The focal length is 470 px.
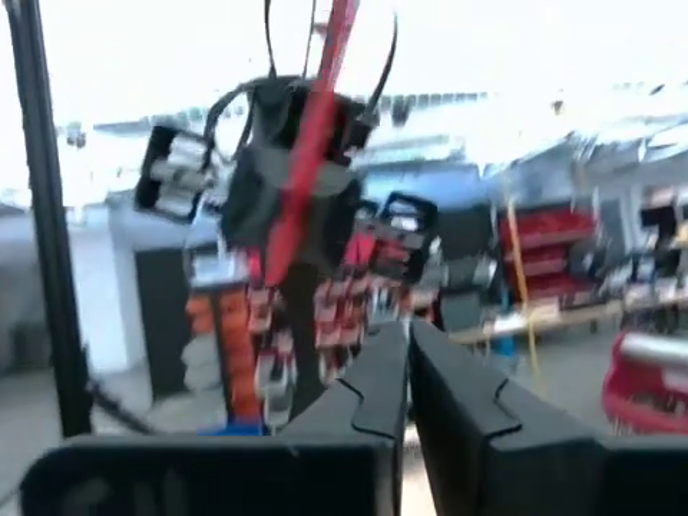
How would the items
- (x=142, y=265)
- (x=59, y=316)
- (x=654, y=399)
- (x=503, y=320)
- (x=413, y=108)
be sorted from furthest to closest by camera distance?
(x=413, y=108), (x=142, y=265), (x=503, y=320), (x=59, y=316), (x=654, y=399)

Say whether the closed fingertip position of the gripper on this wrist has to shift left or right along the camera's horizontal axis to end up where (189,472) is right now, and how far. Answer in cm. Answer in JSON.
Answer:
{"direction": "left", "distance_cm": 2.6}

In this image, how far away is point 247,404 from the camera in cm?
273.2

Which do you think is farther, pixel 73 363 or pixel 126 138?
pixel 126 138

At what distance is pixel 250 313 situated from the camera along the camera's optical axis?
2.68 m

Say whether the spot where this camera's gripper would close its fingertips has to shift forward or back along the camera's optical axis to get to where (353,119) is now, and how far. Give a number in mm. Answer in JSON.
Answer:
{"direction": "forward", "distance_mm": 198}

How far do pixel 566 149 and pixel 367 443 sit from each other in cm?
558.5

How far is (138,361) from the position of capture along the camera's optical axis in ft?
13.88

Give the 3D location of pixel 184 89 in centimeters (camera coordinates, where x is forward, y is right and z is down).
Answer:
(387.2, -131.9, -139.3)

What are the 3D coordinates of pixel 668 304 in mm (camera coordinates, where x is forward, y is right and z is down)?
(2665, 1926, 276)

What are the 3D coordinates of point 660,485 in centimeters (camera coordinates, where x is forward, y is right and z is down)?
(3.4, 2.4, 1.7)

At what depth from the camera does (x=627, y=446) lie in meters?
0.03

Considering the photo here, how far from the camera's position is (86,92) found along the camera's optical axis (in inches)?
147.56

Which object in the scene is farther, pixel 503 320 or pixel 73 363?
pixel 503 320

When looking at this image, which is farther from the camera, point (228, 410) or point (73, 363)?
point (228, 410)

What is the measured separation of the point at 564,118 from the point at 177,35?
12.476ft

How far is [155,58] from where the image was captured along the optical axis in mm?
3594

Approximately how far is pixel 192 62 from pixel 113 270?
1970 millimetres

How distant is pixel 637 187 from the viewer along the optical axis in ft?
16.01

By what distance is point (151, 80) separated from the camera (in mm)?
3770

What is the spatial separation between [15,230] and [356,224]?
16.681 ft

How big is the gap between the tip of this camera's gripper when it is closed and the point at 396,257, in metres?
0.20

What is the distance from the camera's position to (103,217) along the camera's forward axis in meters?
4.29

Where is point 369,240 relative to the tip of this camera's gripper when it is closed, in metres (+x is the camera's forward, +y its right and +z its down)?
(0.189, 0.002, -0.031)

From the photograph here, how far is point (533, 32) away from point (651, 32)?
3.761ft

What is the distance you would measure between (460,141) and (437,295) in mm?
2746

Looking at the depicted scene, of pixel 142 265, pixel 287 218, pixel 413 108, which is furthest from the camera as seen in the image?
pixel 413 108
